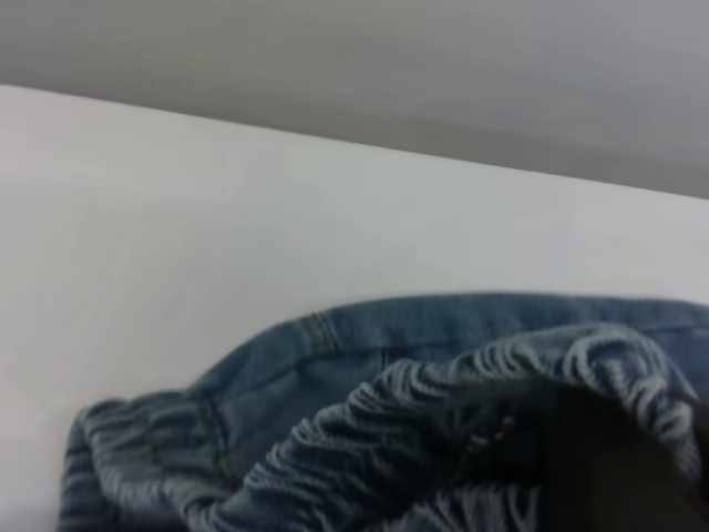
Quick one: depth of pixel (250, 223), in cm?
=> Pixel (250, 223) sits about 30.6 centimeters away.
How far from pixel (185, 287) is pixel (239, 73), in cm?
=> 14.7 centimeters or so.
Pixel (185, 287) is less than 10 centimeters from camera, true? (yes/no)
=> no
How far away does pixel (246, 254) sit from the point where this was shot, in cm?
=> The camera is 29.7 centimeters from pixel (246, 254).
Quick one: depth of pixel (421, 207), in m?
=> Close to 0.351 meters.
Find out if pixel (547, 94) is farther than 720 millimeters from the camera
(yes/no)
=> no
